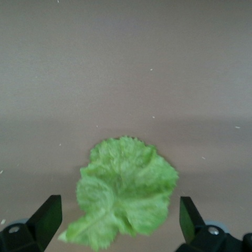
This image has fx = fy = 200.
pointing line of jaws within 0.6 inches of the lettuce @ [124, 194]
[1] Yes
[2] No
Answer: 2
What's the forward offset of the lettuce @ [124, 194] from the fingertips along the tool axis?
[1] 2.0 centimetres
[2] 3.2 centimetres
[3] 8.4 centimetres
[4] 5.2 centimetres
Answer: 3
